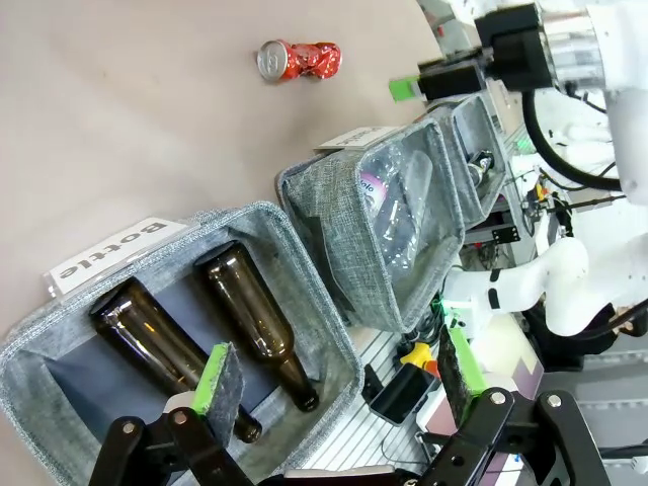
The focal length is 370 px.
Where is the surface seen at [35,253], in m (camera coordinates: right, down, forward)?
(-0.238, 0.004, 0.237)

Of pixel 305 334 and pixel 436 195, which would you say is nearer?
pixel 305 334

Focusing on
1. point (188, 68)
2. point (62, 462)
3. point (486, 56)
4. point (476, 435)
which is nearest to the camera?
point (476, 435)

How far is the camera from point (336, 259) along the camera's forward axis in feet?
1.329

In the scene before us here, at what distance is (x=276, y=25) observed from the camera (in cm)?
45.9

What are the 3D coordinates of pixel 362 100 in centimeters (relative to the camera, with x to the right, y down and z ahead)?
(6.5, -24.7, 57.9)

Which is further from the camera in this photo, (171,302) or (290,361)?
(290,361)

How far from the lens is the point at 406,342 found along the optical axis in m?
0.809

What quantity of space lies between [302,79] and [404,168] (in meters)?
0.228

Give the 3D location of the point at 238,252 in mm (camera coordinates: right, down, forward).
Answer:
(-77, 4, 326)

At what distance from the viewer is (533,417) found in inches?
3.51

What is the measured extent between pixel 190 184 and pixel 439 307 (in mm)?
724

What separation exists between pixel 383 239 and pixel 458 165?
23.0 cm

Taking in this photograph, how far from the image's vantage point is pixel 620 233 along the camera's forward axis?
2457 mm

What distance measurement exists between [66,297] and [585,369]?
390.3 cm

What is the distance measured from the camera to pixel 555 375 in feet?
9.478

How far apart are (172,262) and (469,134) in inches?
31.36

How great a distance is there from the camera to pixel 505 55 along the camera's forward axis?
0.279 metres

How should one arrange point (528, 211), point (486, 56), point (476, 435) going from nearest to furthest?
point (476, 435), point (486, 56), point (528, 211)

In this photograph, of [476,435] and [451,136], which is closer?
[476,435]

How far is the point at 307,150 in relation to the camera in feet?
1.560

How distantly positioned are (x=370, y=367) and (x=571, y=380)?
3206mm

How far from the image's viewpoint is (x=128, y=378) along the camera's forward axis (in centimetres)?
27.9
